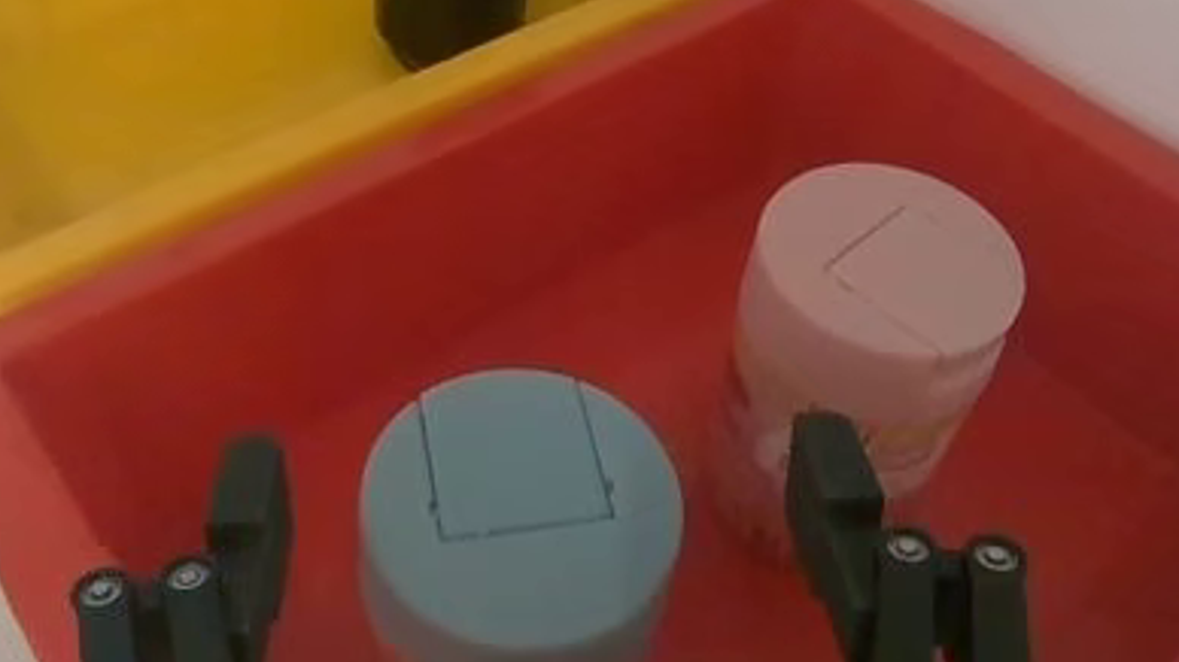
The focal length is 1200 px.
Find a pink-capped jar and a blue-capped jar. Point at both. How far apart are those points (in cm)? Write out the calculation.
Pink-capped jar: pixel (879, 286), depth ≈ 21.4 cm
Blue-capped jar: pixel (521, 529), depth ≈ 17.4 cm
Difference in the image plane ≈ 7.3 cm
Depth difference = 21.4 − 17.4 = 4.0 cm
Straight-line distance = √(difference in the image plane² + depth difference²) = √(7.3² + 4.0²) = 8.3 cm
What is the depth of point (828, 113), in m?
0.319
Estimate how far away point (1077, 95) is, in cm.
27.8
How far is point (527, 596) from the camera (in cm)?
16.7
